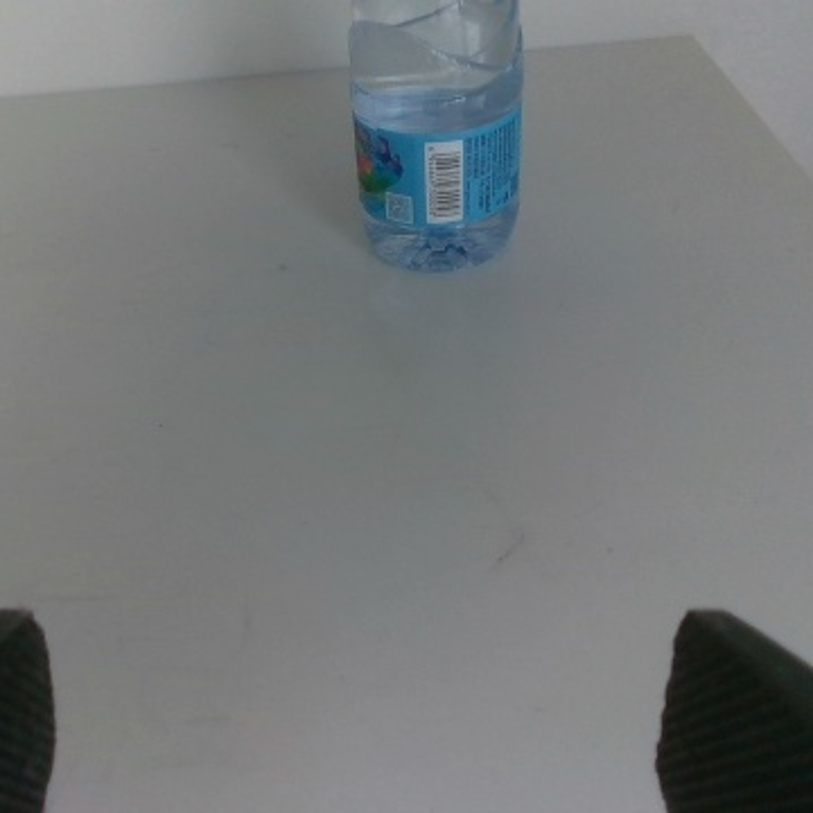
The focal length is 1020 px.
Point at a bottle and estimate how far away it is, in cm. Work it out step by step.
Position in the image: (434, 48)
Endpoints: (355, 135), (520, 135)
Size in the image = 520 - 355 = 165 px
Real size ~ 6.2 cm
Depth = focal length * real size / size in the image = 1020 * 6.2 / 165 = 38.3 cm
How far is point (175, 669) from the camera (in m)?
0.280
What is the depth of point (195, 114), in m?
0.574
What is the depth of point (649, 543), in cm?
29.6
